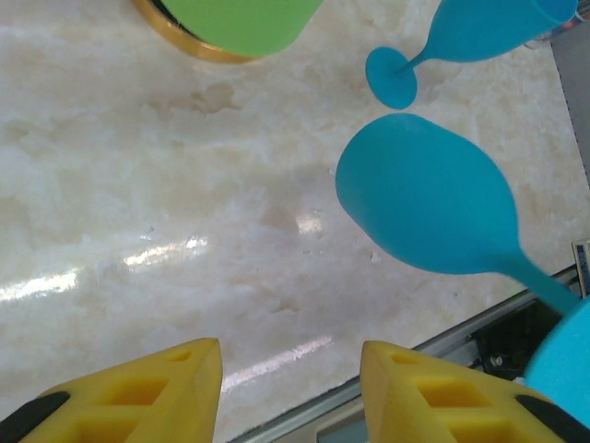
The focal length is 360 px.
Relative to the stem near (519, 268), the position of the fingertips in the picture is lower.
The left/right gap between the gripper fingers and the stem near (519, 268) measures 3.6 inches right.
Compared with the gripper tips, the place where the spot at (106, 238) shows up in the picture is higher.
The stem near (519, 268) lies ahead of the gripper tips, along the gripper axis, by 2.1 inches.
